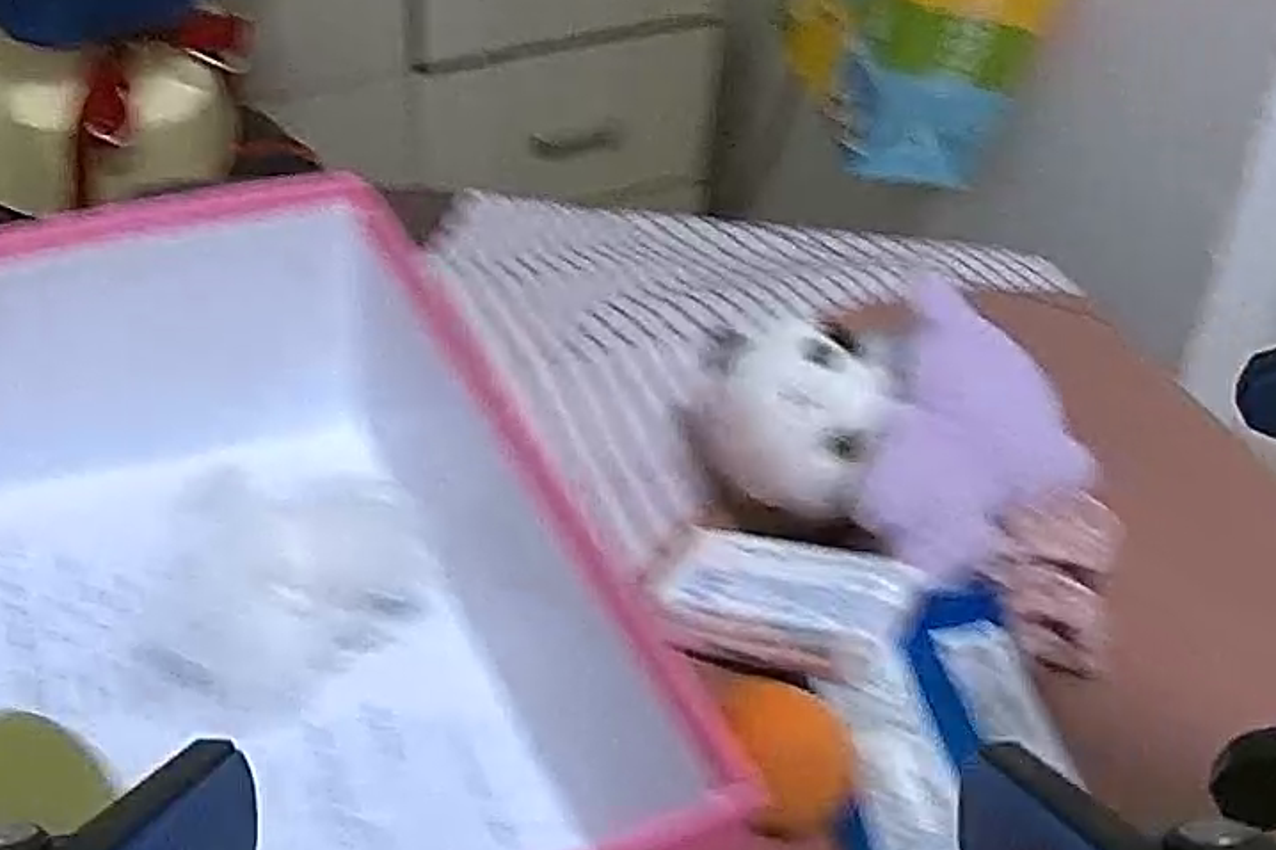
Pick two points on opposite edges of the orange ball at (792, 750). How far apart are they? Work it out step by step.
True span ≈ 4.8 cm
Endpoints: (769, 677), (819, 835)
Span in the image = √((819 − 769)² + (835 − 677)²) = 166 px
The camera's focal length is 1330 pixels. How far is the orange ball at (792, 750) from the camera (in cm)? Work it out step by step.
Distance = focal length × true span / span in the image = 1330 × 4.8 / 166 = 38.5 cm
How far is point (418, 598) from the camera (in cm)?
42.4
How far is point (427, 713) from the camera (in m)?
0.39
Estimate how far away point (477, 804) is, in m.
0.37
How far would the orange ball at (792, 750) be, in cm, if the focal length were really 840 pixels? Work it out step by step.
Distance = focal length × true span / span in the image = 840 × 4.8 / 166 = 24.3 cm
